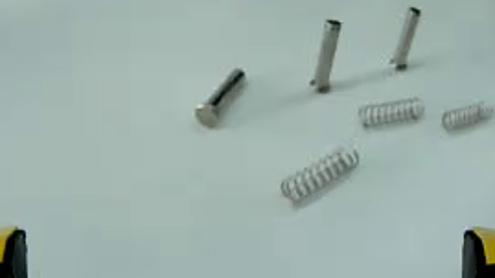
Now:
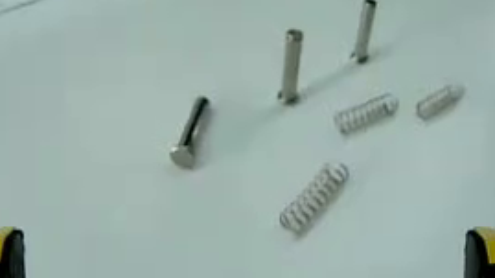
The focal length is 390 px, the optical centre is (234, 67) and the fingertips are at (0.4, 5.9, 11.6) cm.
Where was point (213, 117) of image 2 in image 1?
[245, 89]
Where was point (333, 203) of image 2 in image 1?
[338, 183]
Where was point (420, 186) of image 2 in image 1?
[428, 187]
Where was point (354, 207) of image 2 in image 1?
[359, 191]
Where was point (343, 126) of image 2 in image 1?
[366, 119]
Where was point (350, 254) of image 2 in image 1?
[343, 232]
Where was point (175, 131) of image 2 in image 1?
[206, 93]
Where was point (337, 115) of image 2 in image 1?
[362, 108]
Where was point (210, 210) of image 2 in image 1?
[221, 167]
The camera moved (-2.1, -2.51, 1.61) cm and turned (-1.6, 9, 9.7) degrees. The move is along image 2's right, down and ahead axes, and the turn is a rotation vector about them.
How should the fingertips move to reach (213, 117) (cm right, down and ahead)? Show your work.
Match in image 1: (245, 89)
Lens distortion: small
Corrected for the turn = (245, 89) rotated by (1.6, -9, -9.7) degrees = (186, 81)
Disparity in y = 81 - 117 = -36 px
Pixels from centre = 81 - 67 = 14 px
Depth = (focal length * move down - pixels from centre * move ahead) / disparity = (390 * (-2.51) - 14 * 1.61) / (-36) = (-978.9 - 22.54) / (-36) = -1001.44 / (-36) = 27.8 cm
Right of the camera = (x - centre x) * depth / focal length = (213 - 234) * 27.8 / 390 = -1.5 cm
Down from the camera = (y - centre y) * depth / focal length = (117 - 67) * 27.8 / 390 = 3.6 cm
From the fingertips = (right, down, depth) - fingertips = (-1.5, 3.6, 27.8) - (0.4, 5.9, 11.6) = (-1.9, -2.3, 16.2) cm
Between the fingers? no
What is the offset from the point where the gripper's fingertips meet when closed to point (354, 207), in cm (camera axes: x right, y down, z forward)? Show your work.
Match in image 1: (359, 191)
Lens distortion: too large to triangulate
Depth: about 21.4 cm
Right of the camera: about 7.1 cm
Down from the camera: about 8.3 cm
From the fingertips = (right, down, depth) - fingertips = (7.1, 8.3, 21.4) - (0.4, 5.9, 11.6) = (6.7, 2.4, 9.8) cm
Between the fingers? no
